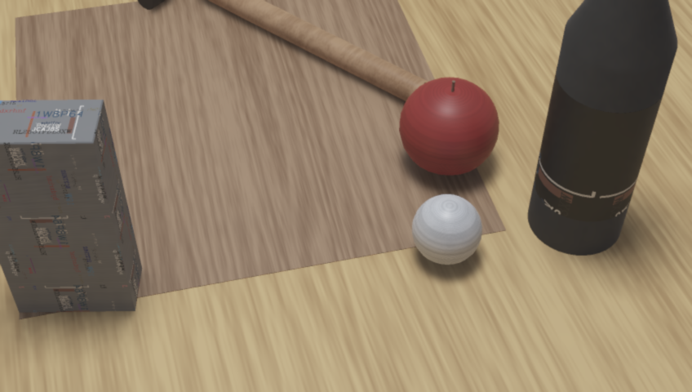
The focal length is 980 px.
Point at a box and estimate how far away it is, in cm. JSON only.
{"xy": [64, 210], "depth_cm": 65.6}
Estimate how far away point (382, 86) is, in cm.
90.2
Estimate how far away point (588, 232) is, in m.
0.758
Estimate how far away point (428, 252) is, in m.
0.745
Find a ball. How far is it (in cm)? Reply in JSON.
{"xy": [446, 229], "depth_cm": 73.2}
